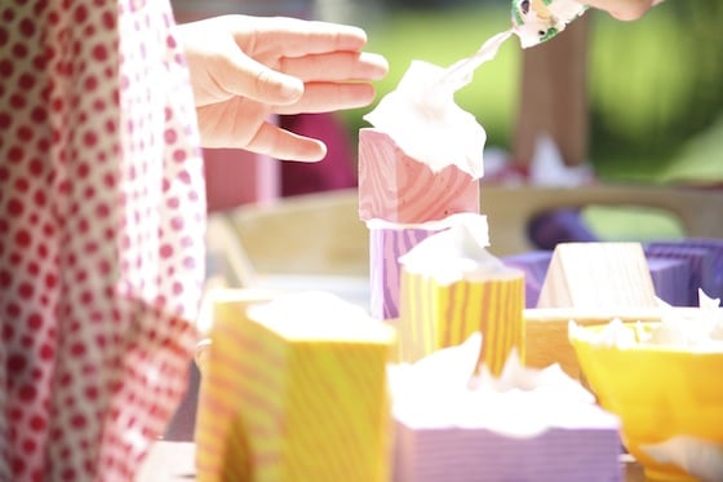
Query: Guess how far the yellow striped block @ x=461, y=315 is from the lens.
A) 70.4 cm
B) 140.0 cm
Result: A
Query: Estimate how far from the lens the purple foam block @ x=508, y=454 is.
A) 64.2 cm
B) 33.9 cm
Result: A
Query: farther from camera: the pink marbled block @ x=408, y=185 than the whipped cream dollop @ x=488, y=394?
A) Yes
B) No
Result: A
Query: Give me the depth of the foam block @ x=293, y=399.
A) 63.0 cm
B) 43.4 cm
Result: A
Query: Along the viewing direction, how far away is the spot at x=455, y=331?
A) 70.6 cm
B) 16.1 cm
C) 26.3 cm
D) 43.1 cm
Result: A
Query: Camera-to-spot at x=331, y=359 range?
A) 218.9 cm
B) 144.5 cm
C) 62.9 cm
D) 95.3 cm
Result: C
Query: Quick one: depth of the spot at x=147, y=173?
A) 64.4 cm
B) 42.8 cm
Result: A
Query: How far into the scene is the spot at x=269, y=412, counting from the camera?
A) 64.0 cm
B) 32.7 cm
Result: A
